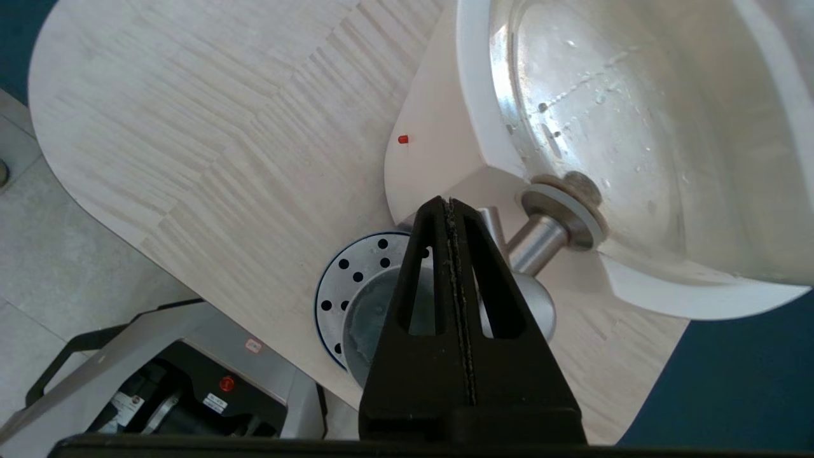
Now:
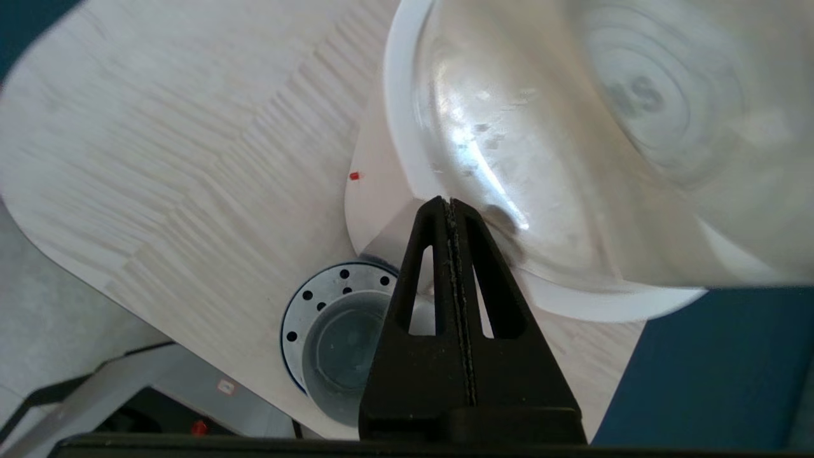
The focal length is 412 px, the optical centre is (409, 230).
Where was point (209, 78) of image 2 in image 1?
[247, 30]
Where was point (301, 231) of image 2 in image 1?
[337, 196]
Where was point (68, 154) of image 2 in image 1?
[105, 105]
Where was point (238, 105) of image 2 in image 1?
[276, 60]
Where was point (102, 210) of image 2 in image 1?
[138, 165]
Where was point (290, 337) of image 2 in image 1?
[324, 306]
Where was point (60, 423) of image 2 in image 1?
[99, 369]
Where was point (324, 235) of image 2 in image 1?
[361, 201]
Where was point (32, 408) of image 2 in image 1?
[74, 352]
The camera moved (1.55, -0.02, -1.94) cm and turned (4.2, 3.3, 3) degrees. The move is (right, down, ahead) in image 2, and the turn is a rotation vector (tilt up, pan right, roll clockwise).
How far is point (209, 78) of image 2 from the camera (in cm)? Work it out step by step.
In image 1: (247, 30)
Lens distortion: small
Without the rotation = (247, 30) rotated by (-4.2, -3.3, -3) degrees = (215, 71)
Parallax in y = 71 - 78 = -7 px, too small to triangulate
Depth by eye ≈ 40.0 cm
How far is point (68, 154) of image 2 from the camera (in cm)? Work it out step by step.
In image 1: (105, 105)
Lens distortion: small
Without the rotation = (105, 105) rotated by (-4.2, -3.3, -3) degrees = (67, 149)
Parallax in y = 149 - 154 = -5 px, too small to triangulate
Depth by eye ≈ 35.9 cm
